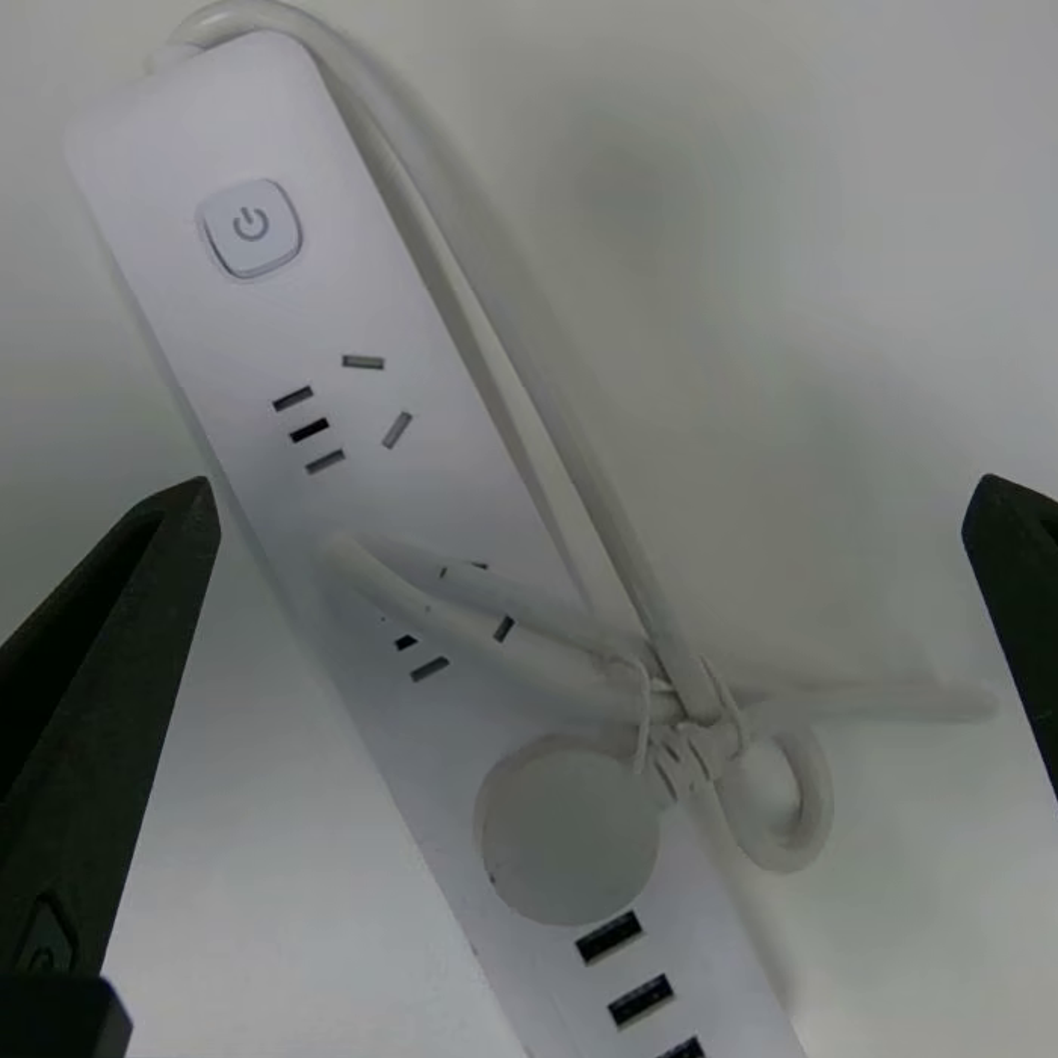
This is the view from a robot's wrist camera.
### Which way does the square button need to move, left or right, to be horizontally centred in the photo?
right

### Is the square button too wide to fit in the gripper, which opens to 2.7 cm?
no

